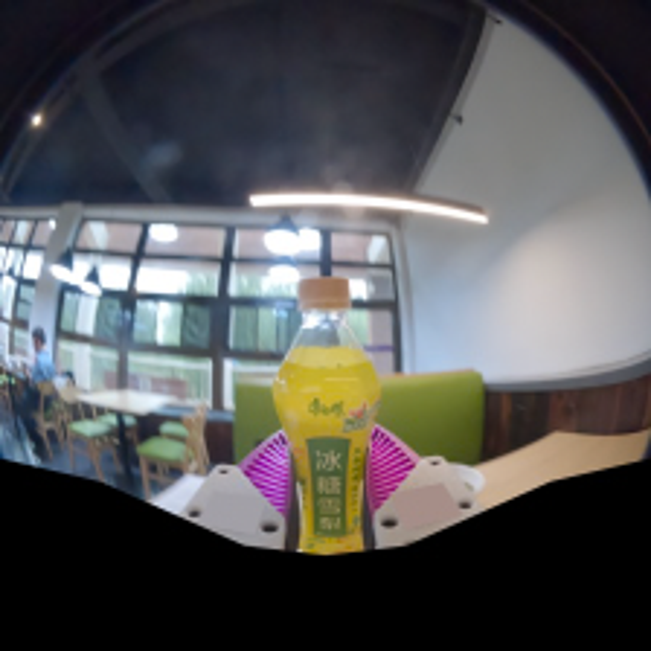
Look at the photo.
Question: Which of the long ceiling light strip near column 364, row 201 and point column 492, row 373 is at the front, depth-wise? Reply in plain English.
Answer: Of the two, the long ceiling light strip near column 364, row 201 and point column 492, row 373, the one nearest the camera is the long ceiling light strip near column 364, row 201.

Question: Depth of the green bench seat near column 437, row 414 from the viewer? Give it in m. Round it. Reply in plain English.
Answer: The camera sees the green bench seat near column 437, row 414 at a depth of 1.1 metres.

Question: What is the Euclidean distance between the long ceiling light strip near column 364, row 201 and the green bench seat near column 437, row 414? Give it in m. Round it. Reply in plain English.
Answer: The long ceiling light strip near column 364, row 201 and the green bench seat near column 437, row 414 sit about 1.1 metres from each other.

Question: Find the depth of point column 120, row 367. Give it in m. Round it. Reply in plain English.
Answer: Point column 120, row 367 has a depth from the camera of 2.3 metres.

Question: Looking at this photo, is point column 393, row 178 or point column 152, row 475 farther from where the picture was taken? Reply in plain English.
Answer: In this photo, of point column 393, row 178 and point column 152, row 475, the more distant one is point column 393, row 178.

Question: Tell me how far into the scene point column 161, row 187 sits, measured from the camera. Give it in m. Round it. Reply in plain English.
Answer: From the lens, point column 161, row 187 is about 2.2 metres away.

